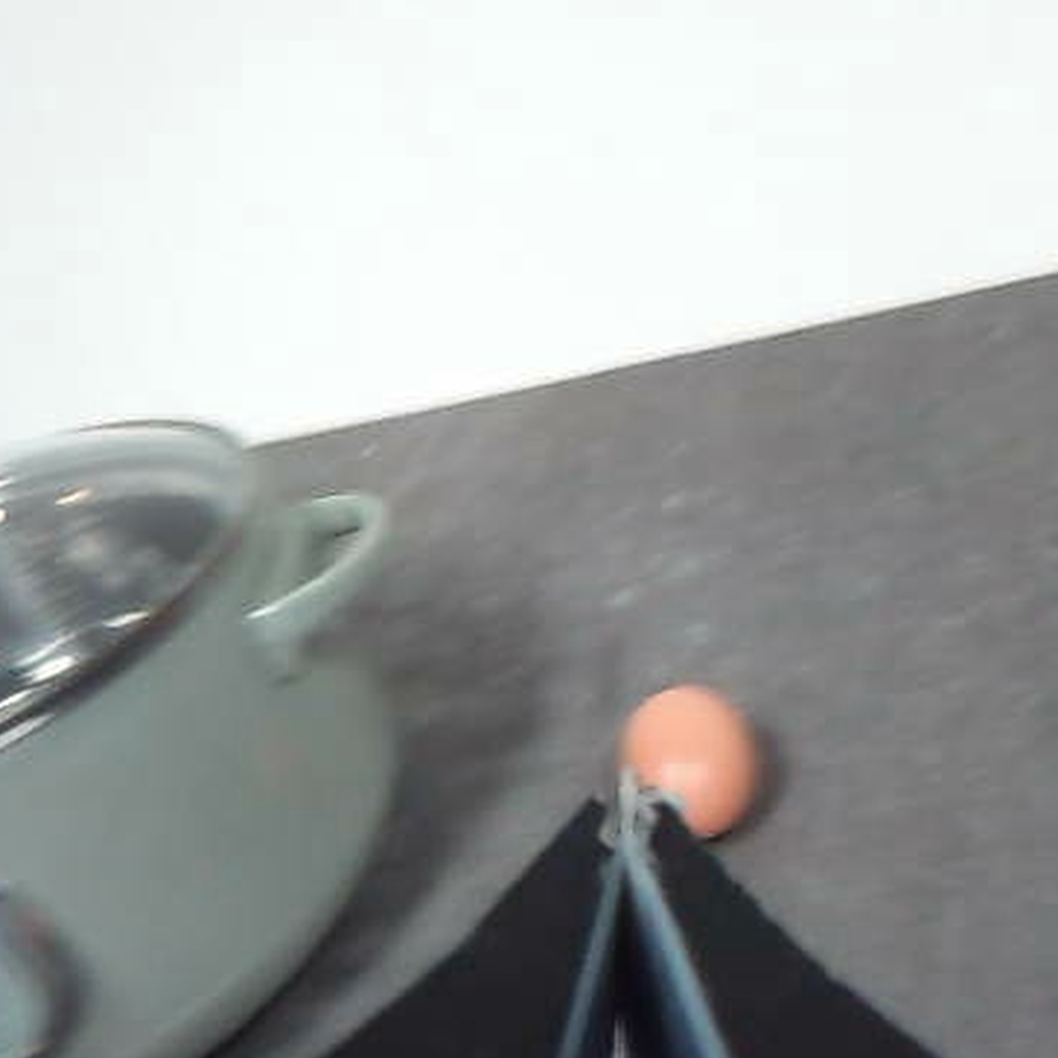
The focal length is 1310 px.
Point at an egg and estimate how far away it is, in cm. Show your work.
Pixel: (695, 756)
Opposite edges: (633, 715), (757, 797)
Apparent span = sqrt((757 - 633)^2 + (797 - 715)^2) = 149 px
True span ≈ 4.8 cm
Distance = focal length * true span / apparent span = 1310 * 4.8 / 149 = 42.2 cm
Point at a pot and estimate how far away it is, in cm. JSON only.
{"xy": [65, 785], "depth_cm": 33.7}
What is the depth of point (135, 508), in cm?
47.8
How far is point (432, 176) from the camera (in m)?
0.764
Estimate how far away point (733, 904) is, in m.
0.103
